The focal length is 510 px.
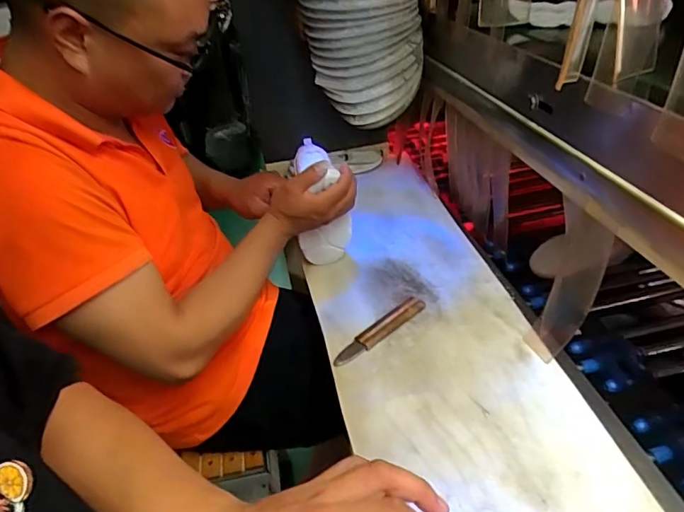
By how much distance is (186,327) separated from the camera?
2.061ft

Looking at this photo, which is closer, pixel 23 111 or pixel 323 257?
pixel 23 111

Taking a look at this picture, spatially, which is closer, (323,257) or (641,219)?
(641,219)

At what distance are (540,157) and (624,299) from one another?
0.314 m

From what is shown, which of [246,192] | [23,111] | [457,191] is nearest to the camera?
[23,111]

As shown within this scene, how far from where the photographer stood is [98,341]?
591 millimetres

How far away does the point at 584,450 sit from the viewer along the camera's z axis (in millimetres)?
533

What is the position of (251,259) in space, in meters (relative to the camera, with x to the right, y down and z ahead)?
(-0.124, 0.004, 0.693)

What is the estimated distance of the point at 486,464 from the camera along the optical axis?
535mm

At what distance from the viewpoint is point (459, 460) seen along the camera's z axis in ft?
1.783

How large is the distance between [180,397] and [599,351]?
1.995ft

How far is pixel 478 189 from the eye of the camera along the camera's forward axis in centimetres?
100.3

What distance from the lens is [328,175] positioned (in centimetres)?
72.9

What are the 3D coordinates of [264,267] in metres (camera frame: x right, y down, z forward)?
(-0.108, 0.016, 0.708)

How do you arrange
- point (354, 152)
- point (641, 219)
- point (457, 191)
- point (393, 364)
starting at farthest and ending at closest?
point (354, 152)
point (457, 191)
point (393, 364)
point (641, 219)

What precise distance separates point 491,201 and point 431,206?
11.6cm

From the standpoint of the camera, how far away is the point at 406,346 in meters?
0.693

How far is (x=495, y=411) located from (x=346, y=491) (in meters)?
0.322

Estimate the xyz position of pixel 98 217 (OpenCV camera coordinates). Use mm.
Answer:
(-271, -43, 563)

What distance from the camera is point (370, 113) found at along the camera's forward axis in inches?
40.64

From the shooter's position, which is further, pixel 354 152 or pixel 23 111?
pixel 354 152

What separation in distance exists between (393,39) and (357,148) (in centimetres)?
32.7

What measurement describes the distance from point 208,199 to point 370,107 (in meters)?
0.386
